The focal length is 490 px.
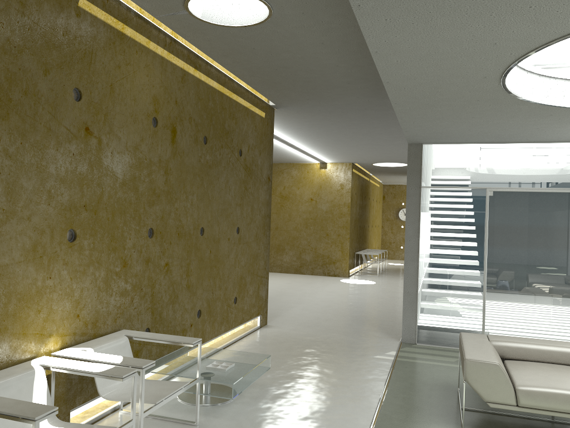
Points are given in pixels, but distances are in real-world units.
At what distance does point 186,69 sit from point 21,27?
206 centimetres

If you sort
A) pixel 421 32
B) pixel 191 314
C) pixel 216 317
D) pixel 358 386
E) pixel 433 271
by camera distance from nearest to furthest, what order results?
pixel 421 32 → pixel 358 386 → pixel 191 314 → pixel 216 317 → pixel 433 271

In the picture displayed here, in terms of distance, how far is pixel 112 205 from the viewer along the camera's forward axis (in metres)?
3.91

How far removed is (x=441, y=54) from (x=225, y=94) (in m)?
3.22

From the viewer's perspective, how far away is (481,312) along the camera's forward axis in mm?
6407

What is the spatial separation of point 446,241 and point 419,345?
4.70 feet

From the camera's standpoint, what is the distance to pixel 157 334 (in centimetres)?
394

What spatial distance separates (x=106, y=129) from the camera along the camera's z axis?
12.5 ft

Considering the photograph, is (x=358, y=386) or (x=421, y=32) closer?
(x=421, y=32)

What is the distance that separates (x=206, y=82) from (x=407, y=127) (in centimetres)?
230

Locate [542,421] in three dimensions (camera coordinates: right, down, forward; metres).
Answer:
(2.16, 1.74, 4.14)

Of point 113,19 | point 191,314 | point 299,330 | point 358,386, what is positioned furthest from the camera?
point 299,330

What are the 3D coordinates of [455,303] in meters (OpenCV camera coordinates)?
(2.25, 1.18, 6.51)

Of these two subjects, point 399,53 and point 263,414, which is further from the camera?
point 263,414

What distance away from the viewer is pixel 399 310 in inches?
361

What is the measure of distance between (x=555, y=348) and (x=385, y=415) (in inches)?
64.7

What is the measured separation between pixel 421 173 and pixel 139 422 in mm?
4883

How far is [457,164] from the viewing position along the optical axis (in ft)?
21.4

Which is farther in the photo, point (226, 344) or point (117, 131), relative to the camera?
point (226, 344)

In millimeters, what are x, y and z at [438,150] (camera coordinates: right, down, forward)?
(2060, -846, 6608)

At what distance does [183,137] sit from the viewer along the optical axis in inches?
195

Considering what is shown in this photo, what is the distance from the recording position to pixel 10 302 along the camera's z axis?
119 inches

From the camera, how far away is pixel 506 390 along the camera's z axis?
3783mm
